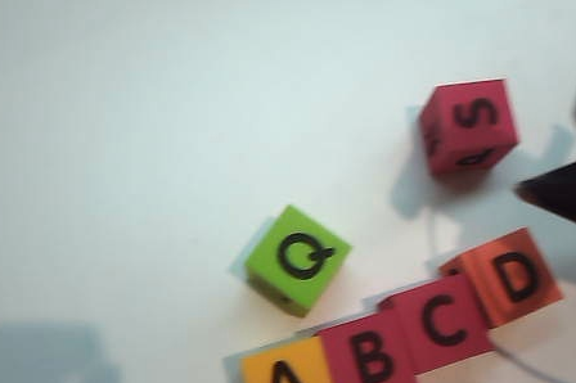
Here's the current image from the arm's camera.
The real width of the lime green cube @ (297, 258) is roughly 2 in.
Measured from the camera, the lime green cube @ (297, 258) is 15 in away.
